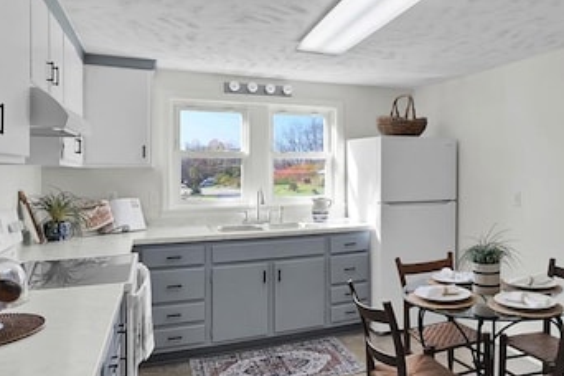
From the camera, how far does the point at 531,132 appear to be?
3.40m

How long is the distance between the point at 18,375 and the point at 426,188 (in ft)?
11.4

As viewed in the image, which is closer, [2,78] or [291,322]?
[2,78]

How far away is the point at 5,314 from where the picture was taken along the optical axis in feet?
6.10

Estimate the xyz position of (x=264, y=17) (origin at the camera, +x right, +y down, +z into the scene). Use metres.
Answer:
(-0.07, -0.95, 2.82)

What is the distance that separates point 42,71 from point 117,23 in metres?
0.91

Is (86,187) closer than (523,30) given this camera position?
No

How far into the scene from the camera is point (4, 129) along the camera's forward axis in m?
1.66

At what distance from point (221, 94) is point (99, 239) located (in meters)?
1.60

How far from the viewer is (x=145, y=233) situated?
405 centimetres

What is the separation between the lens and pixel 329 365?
354 cm

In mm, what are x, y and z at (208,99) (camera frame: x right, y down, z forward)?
(-599, -771, 4502)

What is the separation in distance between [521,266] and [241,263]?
2.17 metres

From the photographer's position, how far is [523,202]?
348 centimetres

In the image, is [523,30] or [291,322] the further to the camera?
[291,322]

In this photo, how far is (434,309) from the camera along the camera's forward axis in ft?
7.29

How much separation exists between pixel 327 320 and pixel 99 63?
8.60 feet

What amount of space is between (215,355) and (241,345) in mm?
207

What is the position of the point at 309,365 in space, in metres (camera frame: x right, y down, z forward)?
(0.22, 1.30, 3.56)

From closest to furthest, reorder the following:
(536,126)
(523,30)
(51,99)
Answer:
(51,99)
(523,30)
(536,126)

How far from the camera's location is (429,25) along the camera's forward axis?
2.79 m

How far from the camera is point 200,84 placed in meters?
4.47

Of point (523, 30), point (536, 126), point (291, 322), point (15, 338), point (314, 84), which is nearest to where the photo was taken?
point (15, 338)
